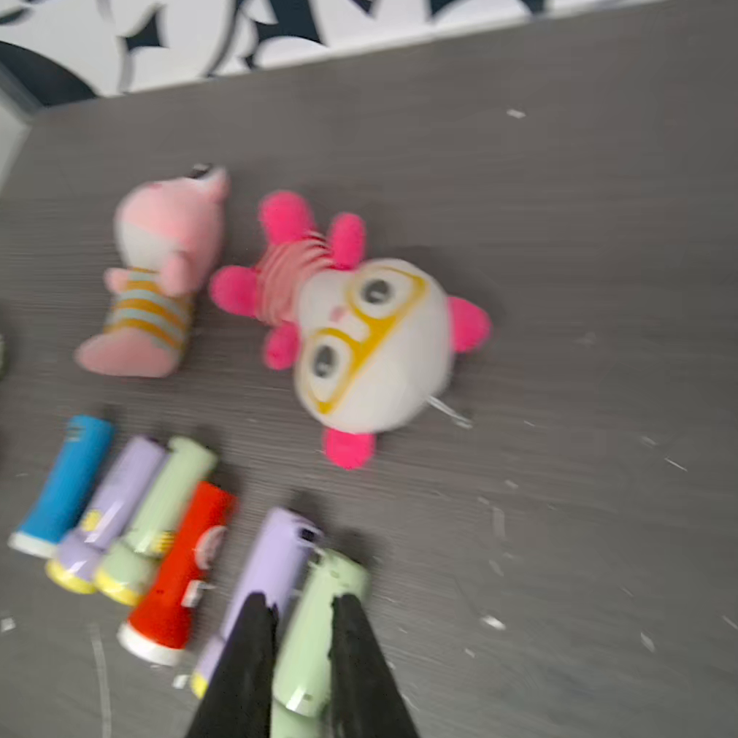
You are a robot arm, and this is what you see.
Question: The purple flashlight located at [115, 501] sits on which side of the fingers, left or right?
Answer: My answer: left.

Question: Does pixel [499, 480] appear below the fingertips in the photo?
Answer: No.

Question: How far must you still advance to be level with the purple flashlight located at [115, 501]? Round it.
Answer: Something like 23 centimeters.

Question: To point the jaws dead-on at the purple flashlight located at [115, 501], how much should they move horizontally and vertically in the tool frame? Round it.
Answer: The gripper should go 16 centimeters to the left and 20 centimeters down.

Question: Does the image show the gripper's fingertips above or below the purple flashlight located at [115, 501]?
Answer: The gripper's fingertips appear below the purple flashlight located at [115, 501] in the image.

